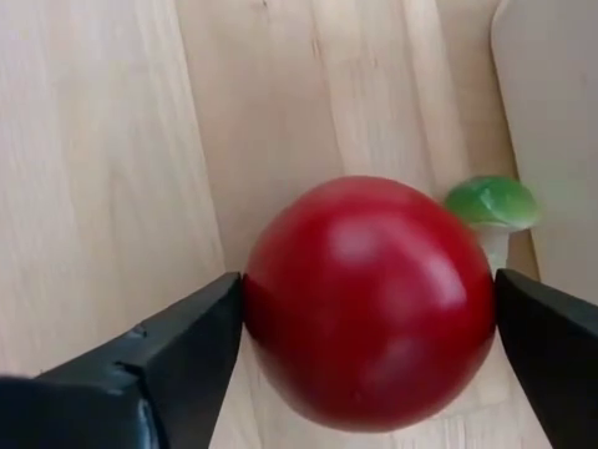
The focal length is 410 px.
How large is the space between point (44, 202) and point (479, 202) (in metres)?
0.141

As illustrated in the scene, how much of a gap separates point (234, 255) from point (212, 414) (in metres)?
0.059

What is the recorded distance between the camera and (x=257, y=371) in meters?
0.139

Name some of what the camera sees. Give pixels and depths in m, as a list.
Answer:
- round red toy apple (364,299): 0.085 m

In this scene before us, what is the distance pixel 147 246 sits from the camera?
0.458 feet

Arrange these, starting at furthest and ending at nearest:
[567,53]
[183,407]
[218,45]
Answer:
1. [218,45]
2. [567,53]
3. [183,407]

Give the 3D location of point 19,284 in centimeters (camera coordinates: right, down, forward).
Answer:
(-9.2, 2.0, 14.0)

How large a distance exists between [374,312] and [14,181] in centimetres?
12.6

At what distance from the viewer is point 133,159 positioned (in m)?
0.139

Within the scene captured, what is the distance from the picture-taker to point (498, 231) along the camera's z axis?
0.127 metres

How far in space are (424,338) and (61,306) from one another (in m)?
0.118

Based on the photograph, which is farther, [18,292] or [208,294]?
[18,292]

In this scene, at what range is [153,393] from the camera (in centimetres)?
6.7

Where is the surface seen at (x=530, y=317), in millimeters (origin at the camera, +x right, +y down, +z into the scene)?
(51, 20, 86)

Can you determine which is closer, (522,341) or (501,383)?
(522,341)

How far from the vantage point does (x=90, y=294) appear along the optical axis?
14.0 centimetres

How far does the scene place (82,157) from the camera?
139 millimetres

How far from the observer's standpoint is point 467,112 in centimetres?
13.9
